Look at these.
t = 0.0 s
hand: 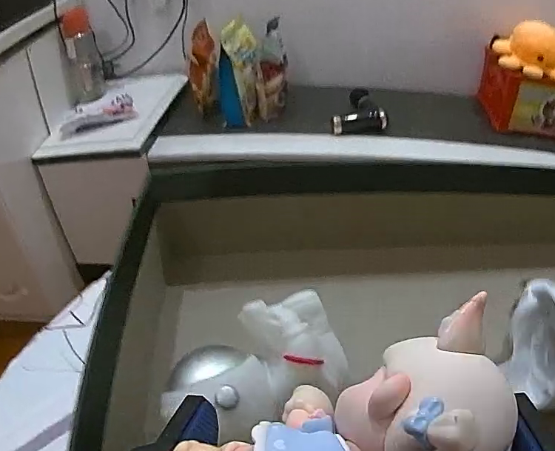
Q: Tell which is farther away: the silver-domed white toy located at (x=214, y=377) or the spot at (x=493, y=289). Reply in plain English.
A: Between the spot at (x=493, y=289) and the silver-domed white toy located at (x=214, y=377), the one that lies farther from the camera is the spot at (x=493, y=289).
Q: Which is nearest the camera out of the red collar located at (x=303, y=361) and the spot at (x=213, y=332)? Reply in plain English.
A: From the camera's viewpoint, the closer of the red collar located at (x=303, y=361) and the spot at (x=213, y=332) is the red collar located at (x=303, y=361).
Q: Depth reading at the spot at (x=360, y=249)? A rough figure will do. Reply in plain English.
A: The spot at (x=360, y=249) appears at a camera distance of 25 cm.
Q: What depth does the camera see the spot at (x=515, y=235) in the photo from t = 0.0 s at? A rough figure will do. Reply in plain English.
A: Measured from the camera, the spot at (x=515, y=235) in the photo from t = 0.0 s is 24 cm away.
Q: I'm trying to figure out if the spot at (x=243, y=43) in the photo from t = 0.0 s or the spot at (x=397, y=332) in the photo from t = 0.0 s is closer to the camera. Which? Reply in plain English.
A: Comparing the spot at (x=243, y=43) in the photo from t = 0.0 s with the spot at (x=397, y=332) in the photo from t = 0.0 s, the nearer to the camera is the spot at (x=397, y=332) in the photo from t = 0.0 s.
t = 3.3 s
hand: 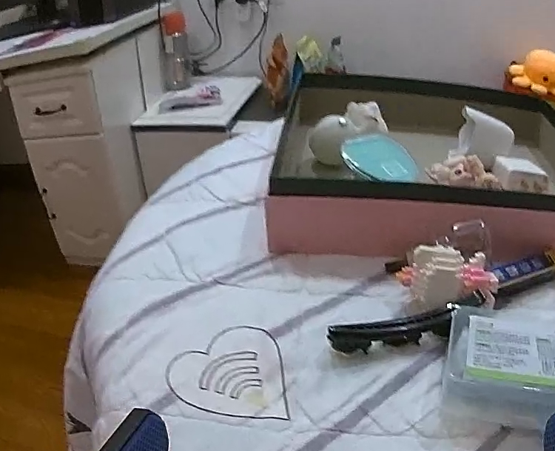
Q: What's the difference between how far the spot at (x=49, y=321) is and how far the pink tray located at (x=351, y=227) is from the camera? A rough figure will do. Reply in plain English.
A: Behind the pink tray located at (x=351, y=227), at a greater camera distance, sits the spot at (x=49, y=321), by 95 cm.
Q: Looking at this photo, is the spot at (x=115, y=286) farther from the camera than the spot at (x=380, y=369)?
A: yes
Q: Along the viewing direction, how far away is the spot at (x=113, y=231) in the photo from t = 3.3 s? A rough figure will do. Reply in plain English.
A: The camera is separated from the spot at (x=113, y=231) in the photo from t = 3.3 s by 135 cm.
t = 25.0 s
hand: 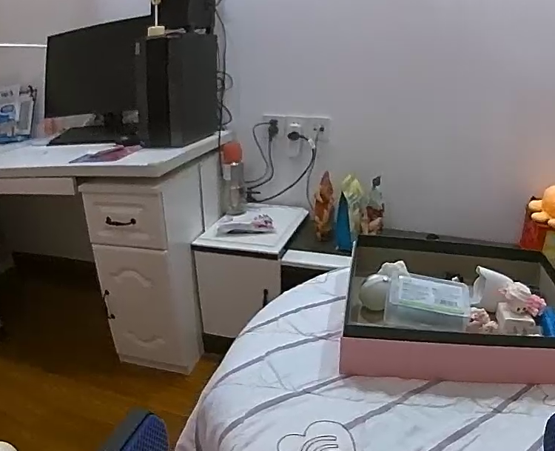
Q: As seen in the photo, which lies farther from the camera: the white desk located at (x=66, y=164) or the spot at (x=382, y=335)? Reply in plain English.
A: Comparing how far the white desk located at (x=66, y=164) and the spot at (x=382, y=335) are from the camera, the farther is the white desk located at (x=66, y=164).
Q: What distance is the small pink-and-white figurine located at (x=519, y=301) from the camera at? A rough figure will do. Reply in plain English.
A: The z-distance from the camera to the small pink-and-white figurine located at (x=519, y=301) is 48 cm.
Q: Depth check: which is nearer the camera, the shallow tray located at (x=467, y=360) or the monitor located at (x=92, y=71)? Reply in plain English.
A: Of the shallow tray located at (x=467, y=360) and the monitor located at (x=92, y=71), nearest the camera position is the shallow tray.
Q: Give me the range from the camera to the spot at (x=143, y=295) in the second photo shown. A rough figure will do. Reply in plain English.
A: Along the camera's viewing axis, the spot at (x=143, y=295) in the second photo shown is 29 cm out.
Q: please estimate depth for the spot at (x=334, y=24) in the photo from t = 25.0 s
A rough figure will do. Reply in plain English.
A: The scene depth at the spot at (x=334, y=24) in the photo from t = 25.0 s is 149 cm.
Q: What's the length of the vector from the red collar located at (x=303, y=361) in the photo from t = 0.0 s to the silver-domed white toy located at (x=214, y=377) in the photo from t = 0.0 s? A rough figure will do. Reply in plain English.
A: Measured in 3D, the distance from the red collar located at (x=303, y=361) in the photo from t = 0.0 s to the silver-domed white toy located at (x=214, y=377) in the photo from t = 0.0 s is 3 cm.
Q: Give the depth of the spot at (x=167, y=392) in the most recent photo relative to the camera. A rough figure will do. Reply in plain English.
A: The spot at (x=167, y=392) in the most recent photo sits 143 cm from the camera.
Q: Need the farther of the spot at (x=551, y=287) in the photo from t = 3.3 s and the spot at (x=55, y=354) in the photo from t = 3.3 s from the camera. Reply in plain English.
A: In terms of distance to the camera, between the spot at (x=551, y=287) in the photo from t = 3.3 s and the spot at (x=55, y=354) in the photo from t = 3.3 s the larger belongs to the spot at (x=55, y=354) in the photo from t = 3.3 s.
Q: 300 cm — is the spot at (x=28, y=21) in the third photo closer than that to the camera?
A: yes
